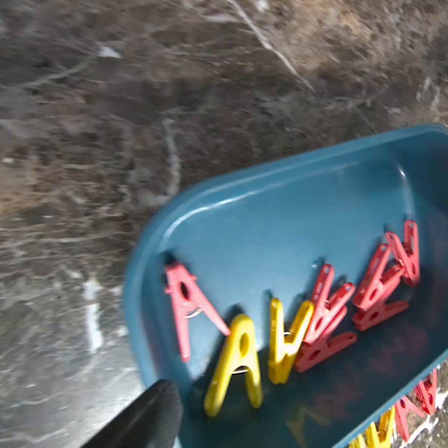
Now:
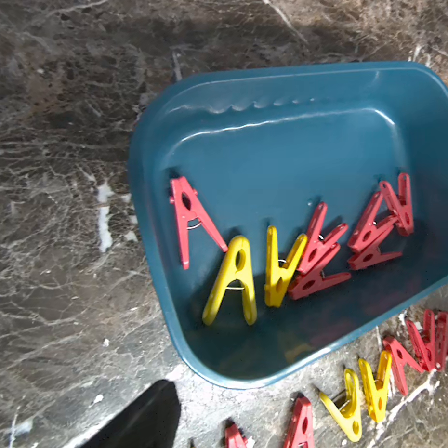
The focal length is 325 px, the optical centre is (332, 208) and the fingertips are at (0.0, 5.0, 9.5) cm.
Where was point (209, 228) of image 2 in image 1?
[209, 313]
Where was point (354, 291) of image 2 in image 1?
[361, 355]
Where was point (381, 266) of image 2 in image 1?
[387, 322]
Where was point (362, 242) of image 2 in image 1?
[368, 301]
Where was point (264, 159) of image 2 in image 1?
[266, 227]
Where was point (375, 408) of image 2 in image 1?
out of view
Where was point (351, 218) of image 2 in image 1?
[355, 275]
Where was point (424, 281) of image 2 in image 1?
[435, 342]
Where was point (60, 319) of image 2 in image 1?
[49, 433]
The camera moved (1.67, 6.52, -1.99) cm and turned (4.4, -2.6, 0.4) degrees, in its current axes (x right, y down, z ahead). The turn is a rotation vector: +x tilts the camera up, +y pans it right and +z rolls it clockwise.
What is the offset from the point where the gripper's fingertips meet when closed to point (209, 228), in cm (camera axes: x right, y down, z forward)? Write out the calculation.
Match in image 1: (209, 313)
Lens distortion: small
Without the rotation = (209, 313) rotated by (-4.4, 2.6, -0.4) degrees = (223, 340)
Disparity in y = 340 - 228 = 112 px
Pixels from centre = 340 - 208 = 132 px
Depth = (focal length * move down - pixels from centre * move ahead) / disparity = (325 * 6.52 - 132 * (-1.99)) / 112 = (2119 - (-262.68)) / 112 = 2381.68 / 112 = 21.3 cm
Right of the camera = (x - centre x) * depth / focal length = (209 - 332) * 21.3 / 325 = -8.1 cm
Down from the camera = (y - centre y) * depth / focal length = (228 - 208) * 21.3 / 325 = 1.3 cm
Offset = (right, down, depth) - fingertips = (-8.1, 1.3, 21.3) - (0.0, 5.0, 9.5) = (-8.1, -3.7, 11.8) cm
Between the fingers? no
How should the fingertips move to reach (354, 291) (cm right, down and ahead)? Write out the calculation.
Match in image 1: (361, 355)
Lens distortion: small
Without the rotation = (361, 355) rotated by (-4.4, 2.6, -0.4) degrees = (379, 387)
Disparity in y = 387 - 291 = 96 px
Pixels from centre = 387 - 208 = 179 px
Depth = (focal length * move down - pixels from centre * move ahead) / disparity = (325 * 6.52 - 179 * (-1.99)) / 96 = (2119 - (-356.21)) / 96 = 2475.21 / 96 = 25.8 cm
Right of the camera ~ 1.8 cm
Down from the camera ~ 6.2 cm
Offset = (right, down, depth) - fingertips = (1.8, 6.2, 25.8) - (0.0, 5.0, 9.5) = (1.8, 1.2, 16.3) cm
Between the fingers? no
